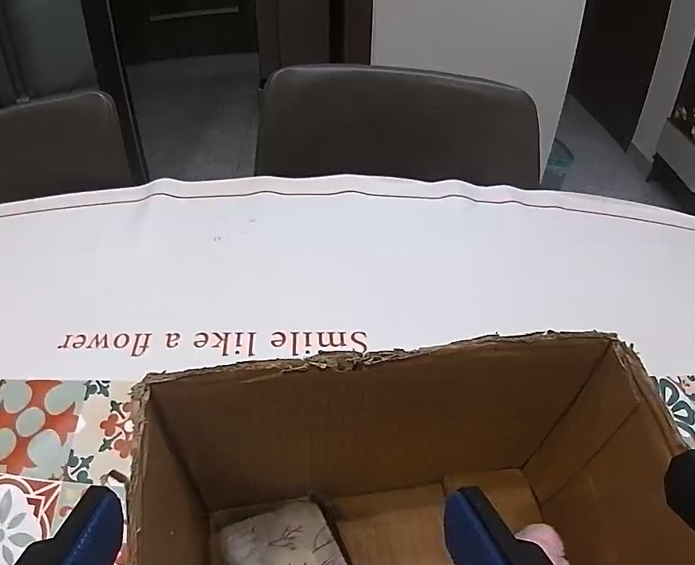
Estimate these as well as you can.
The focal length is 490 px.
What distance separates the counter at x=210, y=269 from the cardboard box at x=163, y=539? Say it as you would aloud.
Three hundred twenty-five millimetres.
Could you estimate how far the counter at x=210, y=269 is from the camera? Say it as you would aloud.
Four hundred sixty-three millimetres.
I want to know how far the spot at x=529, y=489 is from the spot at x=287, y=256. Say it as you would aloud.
Three hundred eight millimetres.
